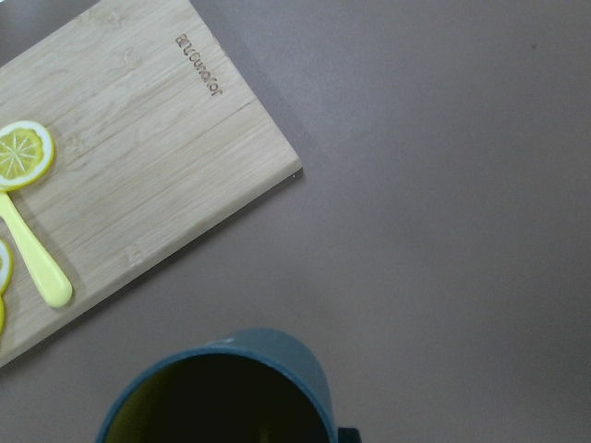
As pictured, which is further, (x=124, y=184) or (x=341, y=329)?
(x=124, y=184)

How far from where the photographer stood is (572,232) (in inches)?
11.42

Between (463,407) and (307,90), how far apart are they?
257 mm

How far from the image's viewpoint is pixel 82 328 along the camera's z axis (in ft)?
1.080

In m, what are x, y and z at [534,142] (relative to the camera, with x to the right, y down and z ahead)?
(0.172, -0.056, 0.308)

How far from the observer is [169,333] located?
1.041 ft

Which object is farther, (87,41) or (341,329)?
(87,41)

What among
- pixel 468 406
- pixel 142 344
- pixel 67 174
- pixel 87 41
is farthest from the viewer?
pixel 87 41

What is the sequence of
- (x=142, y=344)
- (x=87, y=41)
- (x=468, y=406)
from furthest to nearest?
(x=87, y=41) > (x=142, y=344) > (x=468, y=406)

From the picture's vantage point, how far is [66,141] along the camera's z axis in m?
0.353

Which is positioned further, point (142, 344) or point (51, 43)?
point (51, 43)

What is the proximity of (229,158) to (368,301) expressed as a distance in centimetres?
14.8

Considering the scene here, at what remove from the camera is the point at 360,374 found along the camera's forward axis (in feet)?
0.950

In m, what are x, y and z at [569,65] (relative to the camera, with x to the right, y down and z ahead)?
(0.204, -0.115, 0.318)

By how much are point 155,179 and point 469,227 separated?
0.775ft

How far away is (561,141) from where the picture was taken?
0.306 meters

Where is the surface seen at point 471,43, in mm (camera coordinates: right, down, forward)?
(137, -138, 334)

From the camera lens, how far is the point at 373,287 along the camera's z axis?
0.302 meters

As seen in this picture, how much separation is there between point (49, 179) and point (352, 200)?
24.5 centimetres

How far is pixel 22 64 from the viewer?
1.250 ft

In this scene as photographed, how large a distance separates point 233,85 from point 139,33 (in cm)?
10.5

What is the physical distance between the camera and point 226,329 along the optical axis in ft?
1.018

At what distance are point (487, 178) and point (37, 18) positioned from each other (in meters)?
0.430
